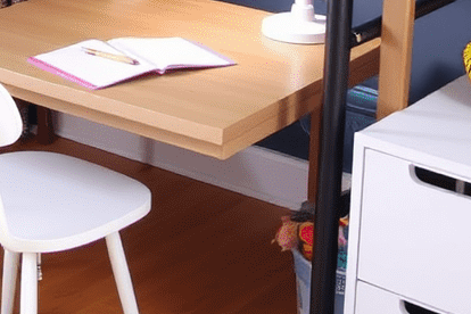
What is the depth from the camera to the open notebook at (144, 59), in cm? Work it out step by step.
Edges: (30, 61), (234, 62)
Real size across the view ≈ 38.9 cm
Apparent size = √((234 - 30)² + (62 - 61)²) = 204 px
Focal length ≈ 1450 px
Depth = focal length · real size / apparent size = 1450 · 38.9 / 204 = 276.5 cm
